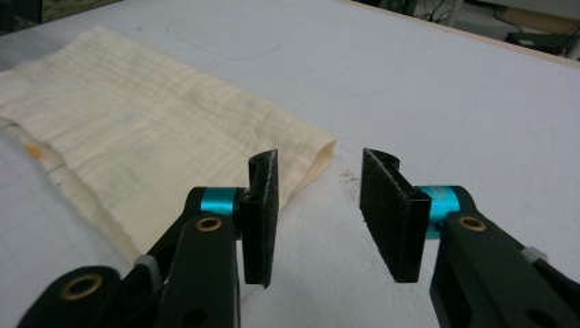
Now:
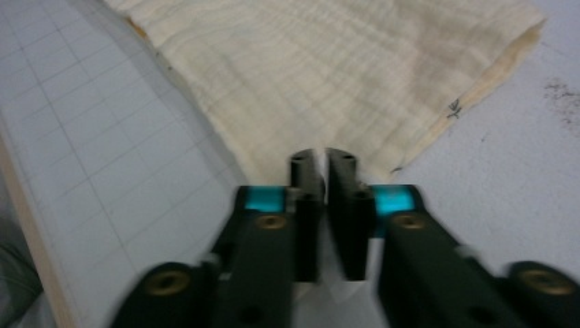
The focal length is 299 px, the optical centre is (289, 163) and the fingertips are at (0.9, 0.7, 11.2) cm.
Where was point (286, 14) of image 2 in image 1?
[181, 135]
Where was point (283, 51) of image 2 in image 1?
[178, 161]
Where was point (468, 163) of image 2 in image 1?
[287, 235]
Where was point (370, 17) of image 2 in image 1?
[240, 139]
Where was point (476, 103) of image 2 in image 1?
[297, 191]
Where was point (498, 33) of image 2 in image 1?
[311, 146]
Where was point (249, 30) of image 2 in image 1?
[151, 148]
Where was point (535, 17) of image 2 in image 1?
[329, 138]
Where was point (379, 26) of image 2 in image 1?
[246, 145]
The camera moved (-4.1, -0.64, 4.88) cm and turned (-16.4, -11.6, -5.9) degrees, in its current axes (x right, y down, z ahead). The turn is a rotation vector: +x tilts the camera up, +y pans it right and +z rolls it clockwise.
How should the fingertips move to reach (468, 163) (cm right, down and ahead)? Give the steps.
Match in image 1: (287, 235)
Lens distortion: small
Without the rotation = (287, 235) rotated by (16.4, 11.6, 5.9) degrees = (345, 151)
Shift in x = 345 − 468 = -123 px
Pixels from centre = 345 − 289 = 56 px
Depth = (focal length × move right − pixels from centre × move ahead) / shift = (299 × (-4.1) − 56 × 4.88) / (-123) = (-1225.9 − 273.28) / (-123) = -1499.18 / (-123) = 12.2 cm
Right of the camera = (x − centre x) × depth / focal length = (468 − 289) × 12.2 / 299 = 7.3 cm
Down from the camera = (y − centre y) × depth / focal length = (163 − 163) × 12.2 / 299 = 0.0 cm
From the fingertips = (right, down, depth) − fingertips = (7.3, 0.0, 12.2) − (0.9, 0.7, 11.2) = (6.4, -0.7, 1.0) cm
Between the fingers? no
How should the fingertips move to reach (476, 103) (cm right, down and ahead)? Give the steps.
Match in image 1: (297, 191)
Lens distortion: small
Without the rotation = (297, 191) rotated by (16.4, 11.6, 5.9) degrees = (361, 108)
Shift in x = 361 − 476 = -115 px
Pixels from centre = 361 − 289 = 72 px
Depth = (focal length × move right − pixels from centre × move ahead) / shift = (299 × (-4.1) − 72 × 4.88) / (-115) = (-1225.9 − 351.36) / (-115) = -1577.26 / (-115) = 13.7 cm
Right of the camera = (x − centre x) × depth / focal length = (476 − 289) × 13.7 / 299 = 8.6 cm
Down from the camera = (y − centre y) × depth / focal length = (103 − 163) × 13.7 / 299 = -2.7 cm
From the fingertips = (right, down, depth) − fingertips = (8.6, -2.7, 13.7) − (0.9, 0.7, 11.2) = (7.7, -3.4, 2.5) cm
Between the fingers? no
